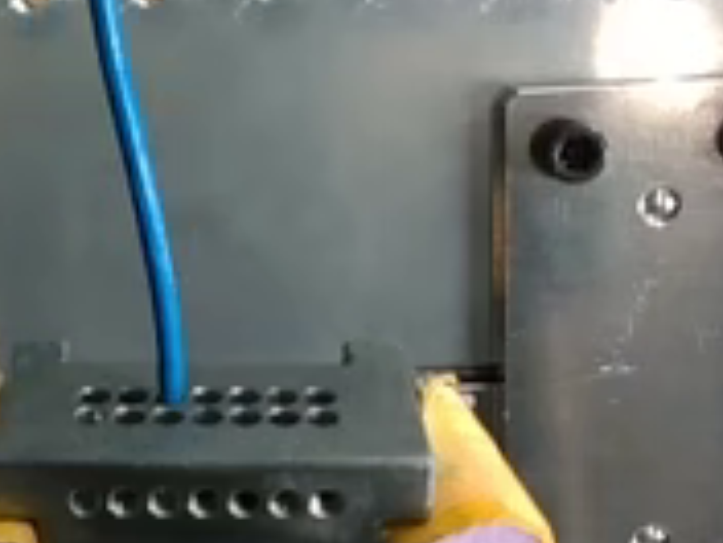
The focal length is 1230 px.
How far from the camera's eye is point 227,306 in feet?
0.707

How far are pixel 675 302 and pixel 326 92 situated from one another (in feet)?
0.226

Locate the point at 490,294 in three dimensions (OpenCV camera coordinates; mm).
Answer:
(22, 4, 220)

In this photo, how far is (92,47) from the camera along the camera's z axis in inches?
7.98

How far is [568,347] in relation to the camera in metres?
0.220

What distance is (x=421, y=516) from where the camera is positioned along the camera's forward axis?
0.374 feet

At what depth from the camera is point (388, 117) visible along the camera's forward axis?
211 mm

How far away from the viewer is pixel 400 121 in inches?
8.32

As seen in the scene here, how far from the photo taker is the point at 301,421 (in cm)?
11.6

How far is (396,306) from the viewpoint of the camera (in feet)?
0.718

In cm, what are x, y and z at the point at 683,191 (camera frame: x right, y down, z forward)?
(5.3, -1.3, 21.4)

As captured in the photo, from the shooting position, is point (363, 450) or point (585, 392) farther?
point (585, 392)

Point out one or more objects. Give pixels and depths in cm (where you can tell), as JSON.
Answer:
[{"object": "bolted metal plate", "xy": [651, 347], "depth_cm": 22.1}, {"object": "grey connector", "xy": [203, 421], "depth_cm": 11.6}, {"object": "thin blue cable", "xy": [125, 100]}]

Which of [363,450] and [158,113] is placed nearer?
[363,450]

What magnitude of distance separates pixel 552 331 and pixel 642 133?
3.6 cm

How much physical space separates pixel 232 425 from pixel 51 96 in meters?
0.107

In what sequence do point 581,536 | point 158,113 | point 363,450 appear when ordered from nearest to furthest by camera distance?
point 363,450 → point 158,113 → point 581,536

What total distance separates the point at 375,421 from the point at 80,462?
0.028 m
